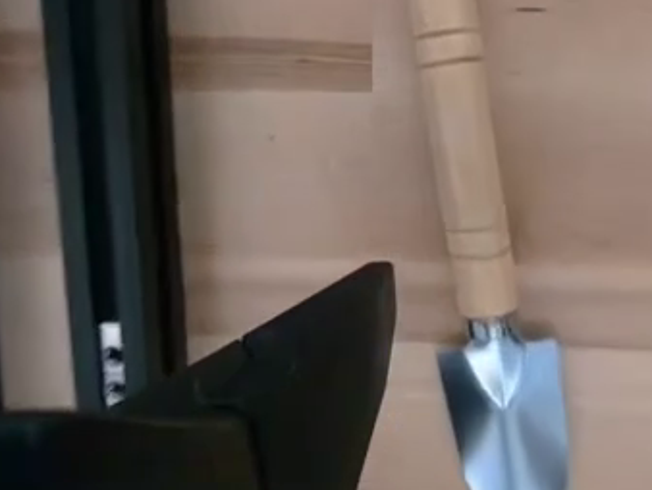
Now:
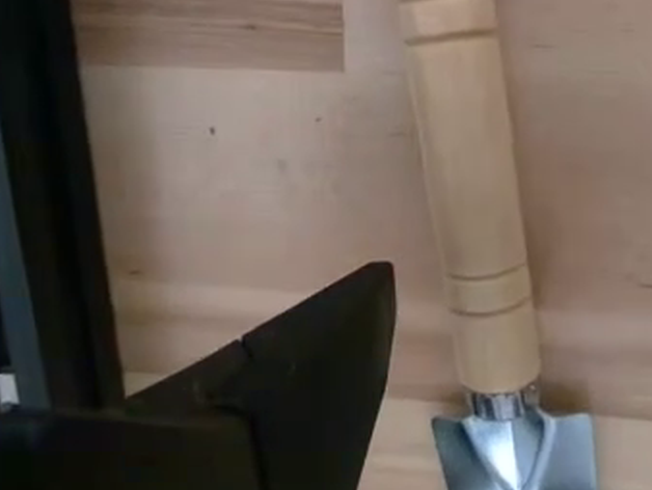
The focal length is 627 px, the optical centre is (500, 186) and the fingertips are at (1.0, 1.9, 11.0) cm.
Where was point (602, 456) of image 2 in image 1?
[568, 378]
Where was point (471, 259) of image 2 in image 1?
[466, 218]
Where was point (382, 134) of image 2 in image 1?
[399, 134]
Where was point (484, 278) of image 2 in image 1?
[476, 231]
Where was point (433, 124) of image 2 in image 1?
[439, 122]
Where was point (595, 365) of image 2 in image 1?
[561, 303]
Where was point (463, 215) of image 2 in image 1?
[460, 186]
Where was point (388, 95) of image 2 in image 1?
[404, 107]
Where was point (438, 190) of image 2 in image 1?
[443, 170]
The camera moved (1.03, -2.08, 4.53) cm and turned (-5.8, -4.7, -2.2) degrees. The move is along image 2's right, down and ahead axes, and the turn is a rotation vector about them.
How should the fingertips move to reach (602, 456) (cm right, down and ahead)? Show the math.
In image 1: (568, 378)
Lens distortion: small
Without the rotation = (568, 378) rotated by (5.8, 4.7, 2.2) degrees = (612, 316)
Disparity in y = 316 - 456 = -140 px
Pixels from centre = 316 - 186 = 130 px
Depth = (focal length * move down - pixels from centre * move ahead) / disparity = (627 * (-2.08) - 130 * 4.53) / (-140) = (-1304.16 - 588.9) / (-140) = -1893.06 / (-140) = 13.5 cm
Right of the camera = (x - centre x) * depth / focal length = (602 - 500) * 13.5 / 627 = 2.2 cm
Down from the camera = (y - centre y) * depth / focal length = (456 - 186) * 13.5 / 627 = 5.8 cm
From the fingertips = (right, down, depth) - fingertips = (2.2, 5.8, 13.5) - (1.0, 1.9, 11.0) = (1.2, 3.9, 2.5) cm
Between the fingers? no
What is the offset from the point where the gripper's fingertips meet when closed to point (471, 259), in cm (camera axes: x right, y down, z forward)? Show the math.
In image 1: (466, 218)
Lens distortion: small
Without the rotation = (466, 218) rotated by (5.8, 4.7, 2.2) degrees = (518, 154)
Disparity in y = 154 - 259 = -105 px
Pixels from centre = 154 - 186 = -32 px
Depth = (focal length * move down - pixels from centre * move ahead) / disparity = (627 * (-2.08) - (-32) * 4.53) / (-105) = (-1304.16 - (-144.96)) / (-105) = -1159.2 / (-105) = 11.0 cm
Right of the camera = (x - centre x) * depth / focal length = (471 - 500) * 11.0 / 627 = -0.5 cm
Down from the camera = (y - centre y) * depth / focal length = (259 - 186) * 11.0 / 627 = 1.3 cm
From the fingertips = (right, down, depth) - fingertips = (-0.5, 1.3, 11.0) - (1.0, 1.9, 11.0) = (-1.5, -0.6, 0.0) cm
Between the fingers? yes
